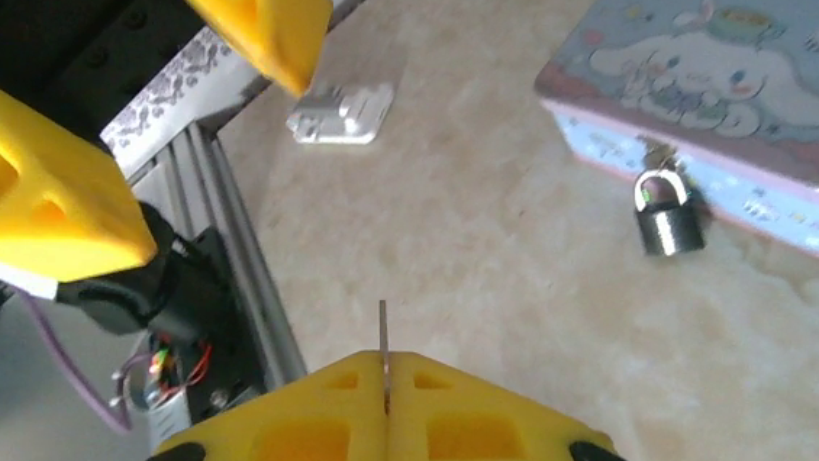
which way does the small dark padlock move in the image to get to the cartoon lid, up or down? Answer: up
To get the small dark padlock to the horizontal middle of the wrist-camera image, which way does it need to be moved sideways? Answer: left
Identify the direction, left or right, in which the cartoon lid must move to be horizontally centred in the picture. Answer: left
